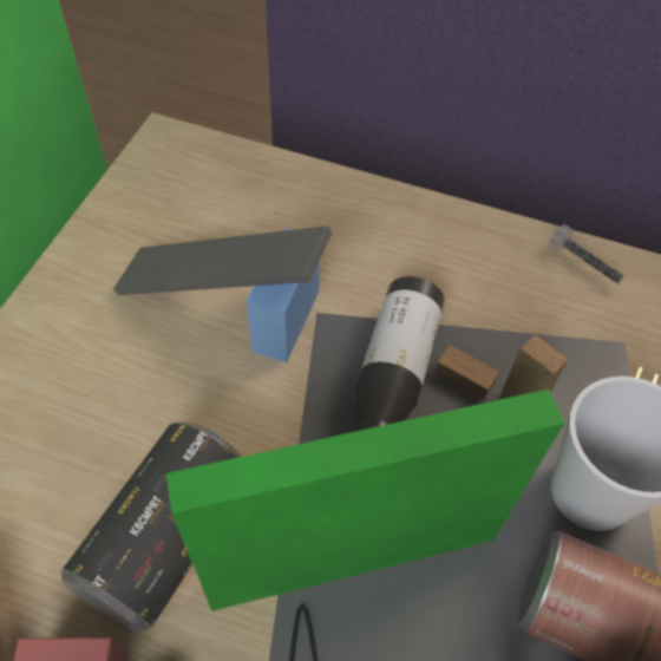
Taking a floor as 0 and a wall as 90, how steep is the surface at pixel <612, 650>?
60 degrees.
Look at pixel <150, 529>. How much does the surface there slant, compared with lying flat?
16 degrees.
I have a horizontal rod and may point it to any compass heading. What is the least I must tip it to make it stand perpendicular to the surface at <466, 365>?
90 degrees.
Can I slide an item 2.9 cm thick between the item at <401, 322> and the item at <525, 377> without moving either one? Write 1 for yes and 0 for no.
1
